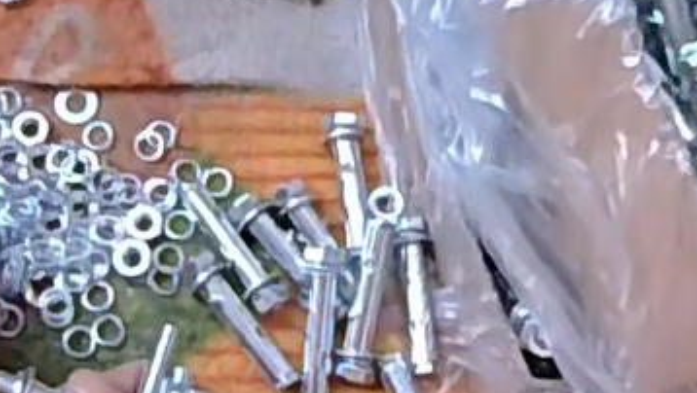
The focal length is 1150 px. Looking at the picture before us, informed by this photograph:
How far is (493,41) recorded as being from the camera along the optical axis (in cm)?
29.1

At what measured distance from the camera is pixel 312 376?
40.7 cm

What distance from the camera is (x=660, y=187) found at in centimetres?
28.2

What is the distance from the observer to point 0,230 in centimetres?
40.7

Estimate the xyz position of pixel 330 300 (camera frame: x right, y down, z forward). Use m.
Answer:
(-0.007, 0.037, 0.410)

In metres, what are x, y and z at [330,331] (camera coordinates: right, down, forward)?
(-0.007, 0.047, 0.410)

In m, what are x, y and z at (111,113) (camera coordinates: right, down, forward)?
(-0.091, -0.032, 0.436)

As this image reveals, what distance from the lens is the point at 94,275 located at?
413 millimetres

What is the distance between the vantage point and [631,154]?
0.943ft

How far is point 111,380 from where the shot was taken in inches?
14.24

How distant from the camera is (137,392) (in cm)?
36.3

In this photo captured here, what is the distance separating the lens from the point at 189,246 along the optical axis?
423 millimetres
